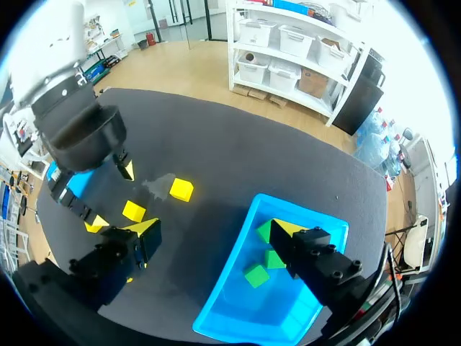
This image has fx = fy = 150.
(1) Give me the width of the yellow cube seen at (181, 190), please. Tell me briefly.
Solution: Just about 3.7 centimeters.
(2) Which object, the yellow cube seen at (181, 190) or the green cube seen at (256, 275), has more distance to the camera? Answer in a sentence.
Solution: The more distant is the yellow cube.
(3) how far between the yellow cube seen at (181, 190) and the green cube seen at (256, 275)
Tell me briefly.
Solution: Around 18.4 centimeters.
